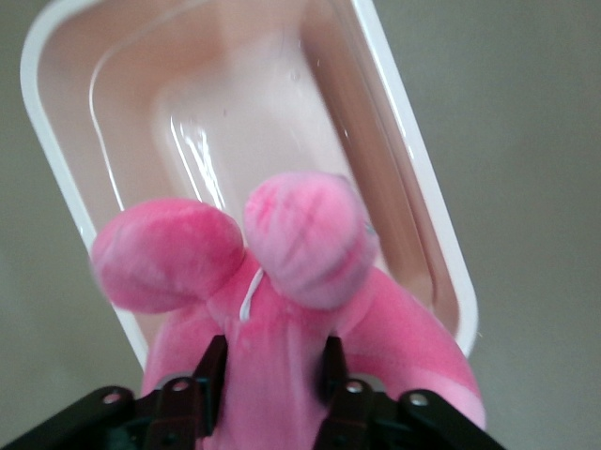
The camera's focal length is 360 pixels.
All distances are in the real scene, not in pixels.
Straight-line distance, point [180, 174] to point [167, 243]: twenty-four centimetres.
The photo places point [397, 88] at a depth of twenty-three centimetres.
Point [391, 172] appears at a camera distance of thirty-six centimetres.
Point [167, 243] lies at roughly fifteen centimetres from the camera.
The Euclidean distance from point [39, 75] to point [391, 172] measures twenty-nine centimetres.
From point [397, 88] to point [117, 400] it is twenty-two centimetres.
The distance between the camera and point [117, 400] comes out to eleven centimetres.
